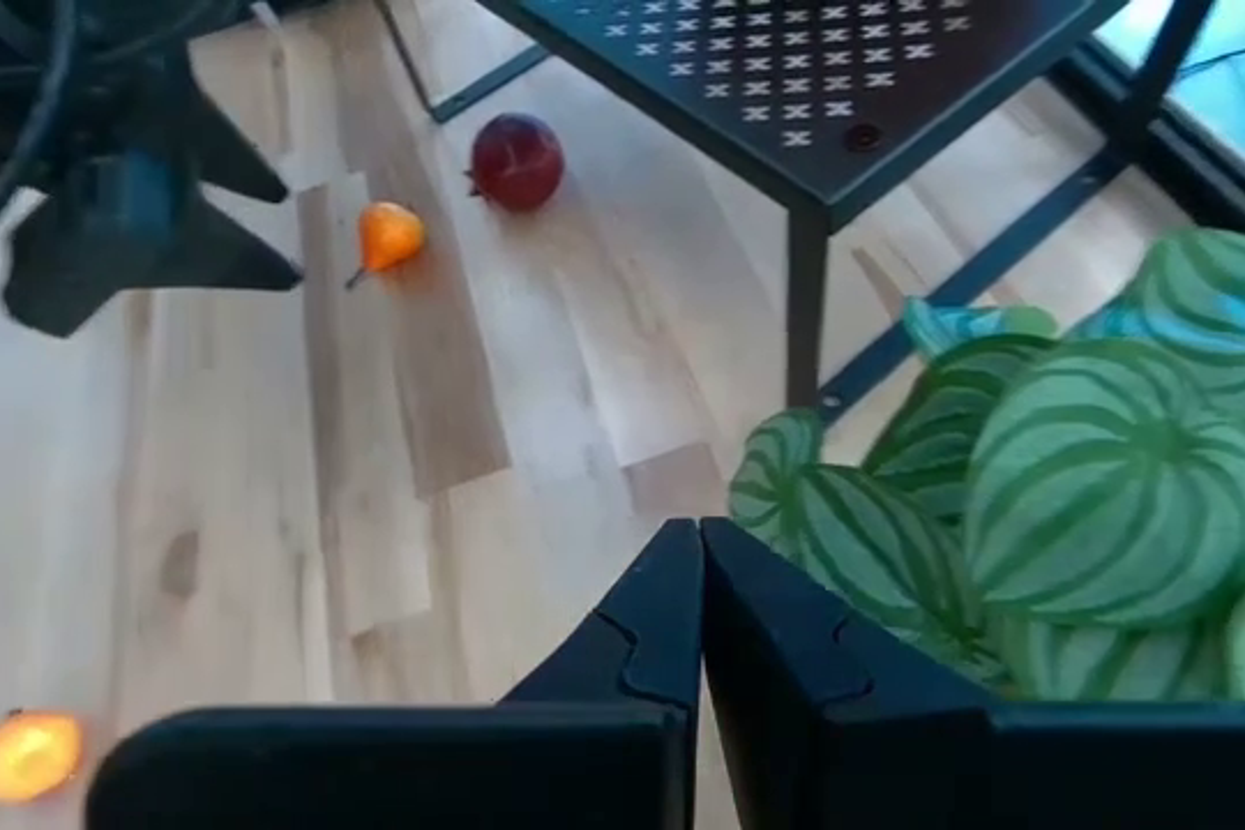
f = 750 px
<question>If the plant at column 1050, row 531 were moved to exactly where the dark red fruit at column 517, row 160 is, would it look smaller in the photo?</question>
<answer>yes</answer>
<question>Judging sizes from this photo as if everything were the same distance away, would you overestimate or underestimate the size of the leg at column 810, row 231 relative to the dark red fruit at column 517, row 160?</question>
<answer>overestimate</answer>
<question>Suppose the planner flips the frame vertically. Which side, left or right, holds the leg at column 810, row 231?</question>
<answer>right</answer>
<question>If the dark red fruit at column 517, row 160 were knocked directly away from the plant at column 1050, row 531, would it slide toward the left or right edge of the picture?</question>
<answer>left</answer>
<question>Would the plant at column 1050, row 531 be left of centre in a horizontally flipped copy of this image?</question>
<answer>yes</answer>
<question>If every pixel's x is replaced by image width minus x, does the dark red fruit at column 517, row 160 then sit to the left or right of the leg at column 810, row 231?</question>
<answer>right</answer>
